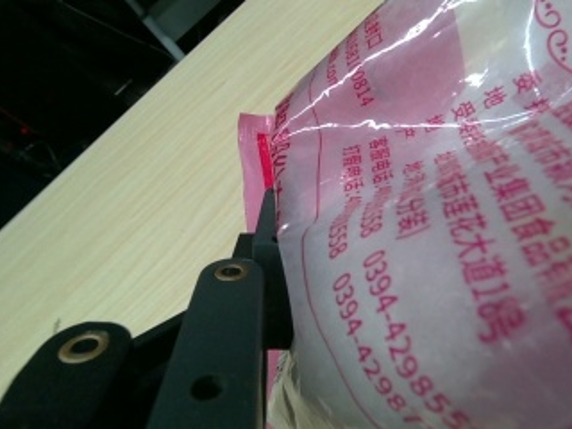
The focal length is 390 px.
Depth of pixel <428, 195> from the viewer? 7.4 centimetres
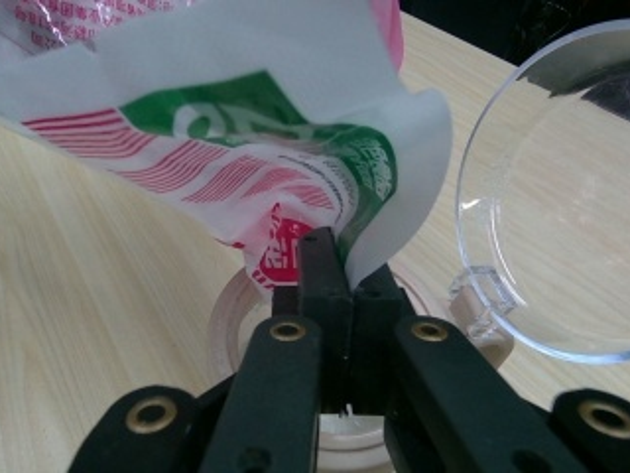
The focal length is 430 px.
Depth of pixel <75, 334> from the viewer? 22.7 centimetres
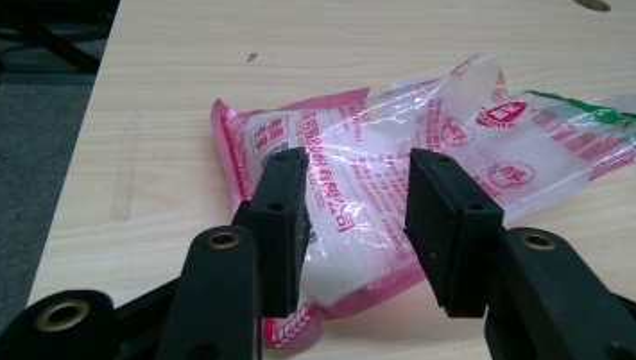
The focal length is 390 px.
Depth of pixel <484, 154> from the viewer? 19.5 centimetres
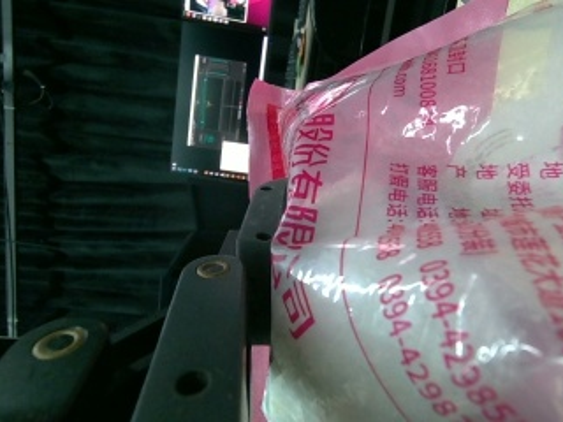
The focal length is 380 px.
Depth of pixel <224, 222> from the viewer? 204.3 centimetres
